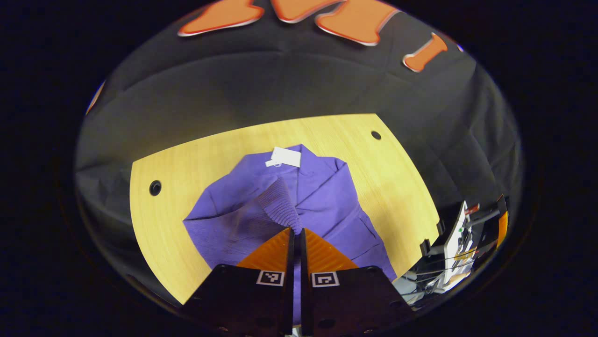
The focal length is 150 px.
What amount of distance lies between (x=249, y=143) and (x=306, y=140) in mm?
202

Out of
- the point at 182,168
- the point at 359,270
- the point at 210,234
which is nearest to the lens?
the point at 359,270

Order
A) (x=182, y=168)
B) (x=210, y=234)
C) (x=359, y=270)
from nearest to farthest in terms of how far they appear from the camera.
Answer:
(x=359, y=270) < (x=210, y=234) < (x=182, y=168)

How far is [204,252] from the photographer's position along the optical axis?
263mm

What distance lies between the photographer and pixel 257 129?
20.26 inches

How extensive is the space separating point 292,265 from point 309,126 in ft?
1.83

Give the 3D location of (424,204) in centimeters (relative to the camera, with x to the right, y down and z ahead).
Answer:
(57.0, 17.1, 48.3)

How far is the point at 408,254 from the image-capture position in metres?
0.36

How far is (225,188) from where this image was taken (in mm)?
390

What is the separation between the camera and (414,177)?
0.55 metres

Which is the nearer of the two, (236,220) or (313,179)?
(236,220)

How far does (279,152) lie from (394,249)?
547mm

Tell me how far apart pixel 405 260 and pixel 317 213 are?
42.6 centimetres

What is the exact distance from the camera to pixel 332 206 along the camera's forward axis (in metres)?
0.40

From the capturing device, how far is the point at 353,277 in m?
0.06

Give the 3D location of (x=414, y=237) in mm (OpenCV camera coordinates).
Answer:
(456, 294, 398)

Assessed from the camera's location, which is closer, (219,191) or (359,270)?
(359,270)

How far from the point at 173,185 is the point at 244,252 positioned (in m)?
0.35

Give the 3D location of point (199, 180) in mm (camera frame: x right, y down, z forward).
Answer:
(-308, 35, 392)

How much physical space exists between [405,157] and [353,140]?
31.1 cm

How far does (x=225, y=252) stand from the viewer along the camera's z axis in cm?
26.3

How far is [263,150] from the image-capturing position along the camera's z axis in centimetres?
48.0
